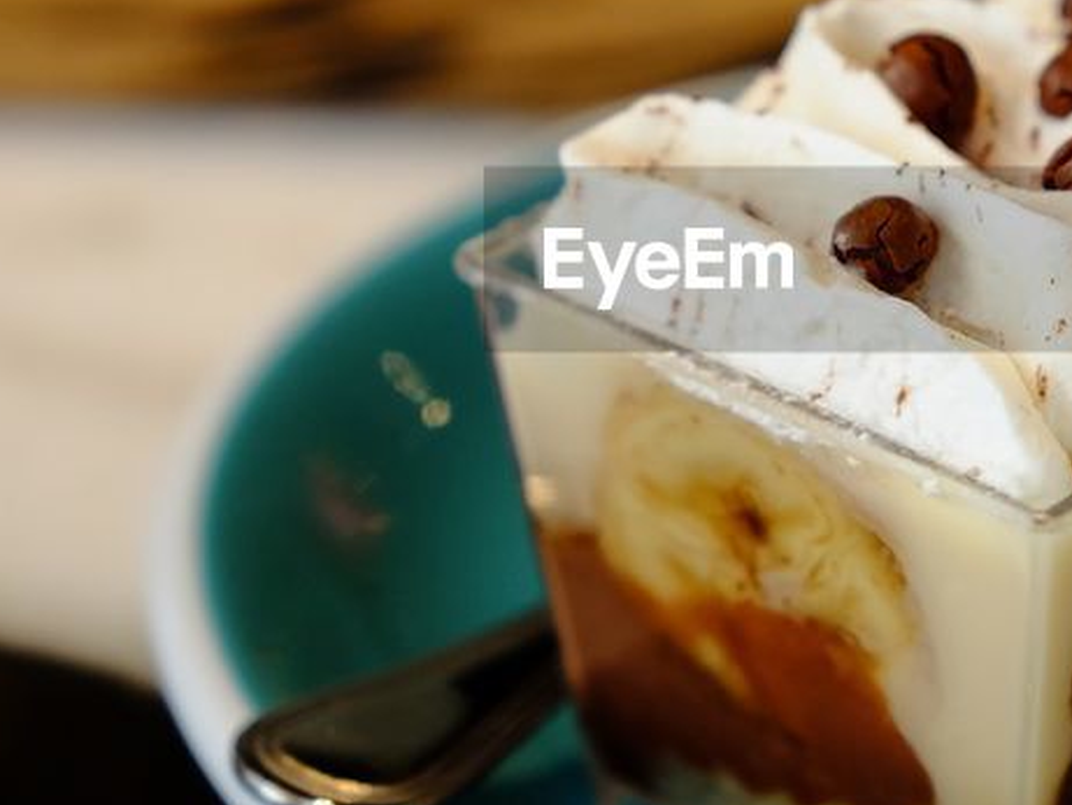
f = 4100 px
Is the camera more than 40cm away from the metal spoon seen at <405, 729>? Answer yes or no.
No.
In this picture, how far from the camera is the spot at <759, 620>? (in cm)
Approx. 30.2cm.
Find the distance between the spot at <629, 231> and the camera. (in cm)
Approx. 29.8cm.
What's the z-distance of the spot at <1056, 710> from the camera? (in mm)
Approx. 290mm.
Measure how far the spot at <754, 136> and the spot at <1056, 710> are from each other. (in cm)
Approx. 4.8cm.
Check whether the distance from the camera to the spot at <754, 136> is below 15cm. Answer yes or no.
No.
